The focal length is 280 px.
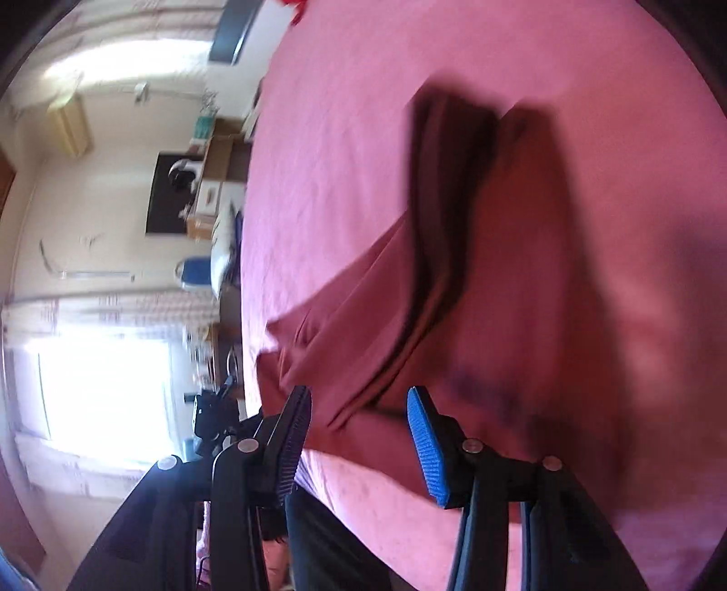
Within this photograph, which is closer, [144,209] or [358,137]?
[358,137]

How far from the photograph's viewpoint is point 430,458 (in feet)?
0.287

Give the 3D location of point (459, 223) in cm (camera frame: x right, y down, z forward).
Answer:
(5.8, -5.4, 15.0)

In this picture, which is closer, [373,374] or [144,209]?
[373,374]

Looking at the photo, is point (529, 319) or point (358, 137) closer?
point (529, 319)

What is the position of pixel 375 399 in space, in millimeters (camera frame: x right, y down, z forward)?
(14, 67, 219)

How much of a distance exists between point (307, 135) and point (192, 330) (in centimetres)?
187.4

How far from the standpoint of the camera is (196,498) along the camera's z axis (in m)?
0.058

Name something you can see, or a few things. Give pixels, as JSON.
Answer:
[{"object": "bright window", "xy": [100, 391]}, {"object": "pink bedspread", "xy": [477, 55]}]

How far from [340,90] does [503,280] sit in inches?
13.87

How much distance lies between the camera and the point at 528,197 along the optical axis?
116mm

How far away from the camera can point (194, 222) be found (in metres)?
1.763

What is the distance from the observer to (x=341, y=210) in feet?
0.971

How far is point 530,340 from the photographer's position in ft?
0.389

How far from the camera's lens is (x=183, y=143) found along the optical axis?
1.758 metres

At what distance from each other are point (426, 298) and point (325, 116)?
1.128 feet

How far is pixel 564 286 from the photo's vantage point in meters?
0.103

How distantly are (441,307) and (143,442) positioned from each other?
2680 mm
